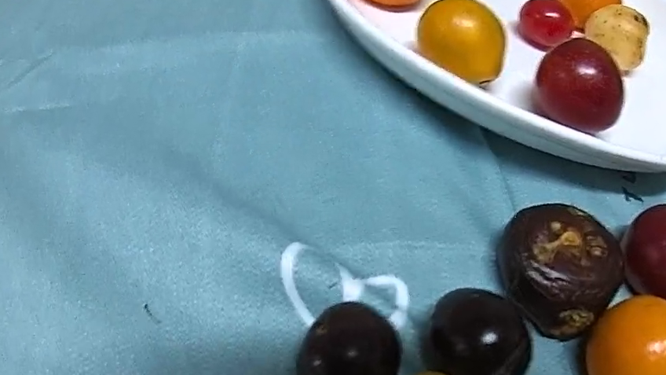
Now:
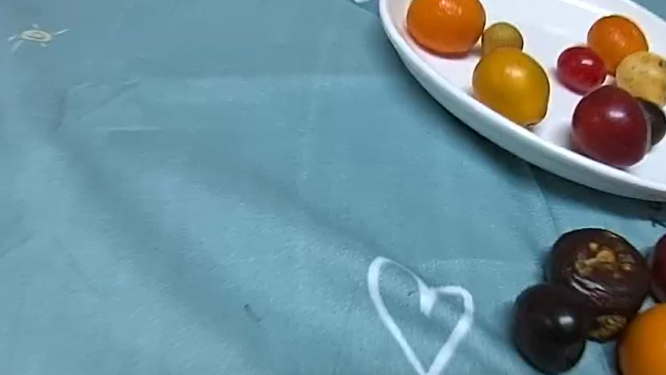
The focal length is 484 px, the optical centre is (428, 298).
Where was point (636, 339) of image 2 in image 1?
[607, 338]
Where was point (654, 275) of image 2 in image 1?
[629, 261]
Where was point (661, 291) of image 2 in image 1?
[637, 280]
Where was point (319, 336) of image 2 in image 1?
[225, 339]
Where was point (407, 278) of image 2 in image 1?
[328, 268]
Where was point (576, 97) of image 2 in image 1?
[540, 52]
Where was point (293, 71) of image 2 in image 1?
[217, 31]
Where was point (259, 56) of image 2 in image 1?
[183, 16]
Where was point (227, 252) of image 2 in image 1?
[127, 242]
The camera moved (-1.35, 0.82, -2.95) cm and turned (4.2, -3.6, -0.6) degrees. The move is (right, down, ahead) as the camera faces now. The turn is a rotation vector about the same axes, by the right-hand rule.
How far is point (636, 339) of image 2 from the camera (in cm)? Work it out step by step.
In image 1: (607, 338)
Lens distortion: too large to triangulate
Depth ≈ 16.6 cm
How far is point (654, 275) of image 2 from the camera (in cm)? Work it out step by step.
In image 1: (629, 261)
Lens distortion: too large to triangulate
Depth ≈ 19.1 cm
